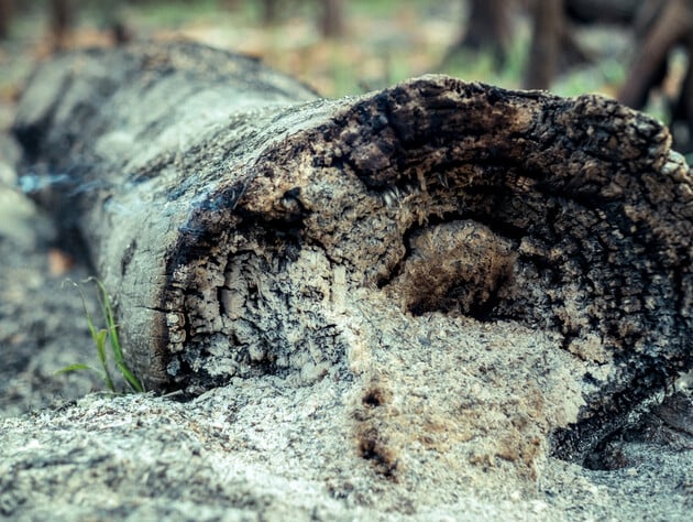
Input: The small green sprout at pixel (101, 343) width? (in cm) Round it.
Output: 5 centimetres
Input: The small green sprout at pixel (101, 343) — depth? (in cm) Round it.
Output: 86 centimetres
